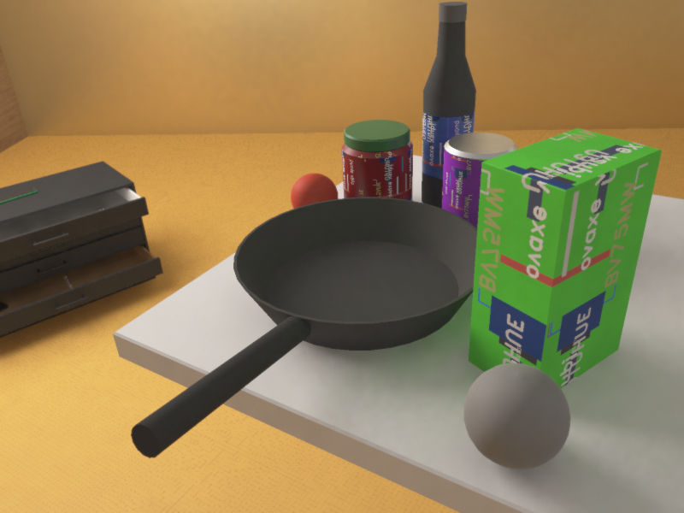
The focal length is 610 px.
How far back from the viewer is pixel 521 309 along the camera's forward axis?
430 millimetres

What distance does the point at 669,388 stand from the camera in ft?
1.513

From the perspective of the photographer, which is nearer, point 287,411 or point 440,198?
point 287,411

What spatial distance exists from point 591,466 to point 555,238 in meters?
0.153

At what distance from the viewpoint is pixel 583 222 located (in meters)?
0.392

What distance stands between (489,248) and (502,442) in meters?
0.135

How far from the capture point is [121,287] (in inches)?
87.94

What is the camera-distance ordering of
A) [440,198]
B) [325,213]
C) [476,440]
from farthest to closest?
1. [440,198]
2. [325,213]
3. [476,440]

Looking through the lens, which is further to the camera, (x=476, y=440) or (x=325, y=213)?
(x=325, y=213)

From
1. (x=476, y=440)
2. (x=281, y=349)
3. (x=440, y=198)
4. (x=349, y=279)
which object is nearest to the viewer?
(x=476, y=440)

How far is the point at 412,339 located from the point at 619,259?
174 mm

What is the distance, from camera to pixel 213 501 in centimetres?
151.7

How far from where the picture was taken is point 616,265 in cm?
44.2

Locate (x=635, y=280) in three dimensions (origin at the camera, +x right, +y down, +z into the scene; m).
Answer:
(0.283, 0.024, 0.592)

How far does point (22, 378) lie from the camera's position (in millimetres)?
1966

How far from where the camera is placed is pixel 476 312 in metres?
0.470

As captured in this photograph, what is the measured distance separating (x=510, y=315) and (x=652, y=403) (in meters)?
0.125

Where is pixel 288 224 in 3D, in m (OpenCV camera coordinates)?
(-0.057, -0.034, 0.656)

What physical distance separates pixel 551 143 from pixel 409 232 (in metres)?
0.246

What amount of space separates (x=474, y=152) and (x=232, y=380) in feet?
1.115

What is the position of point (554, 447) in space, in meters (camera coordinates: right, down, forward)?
(0.129, 0.116, 0.373)

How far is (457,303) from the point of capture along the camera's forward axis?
19.96 inches
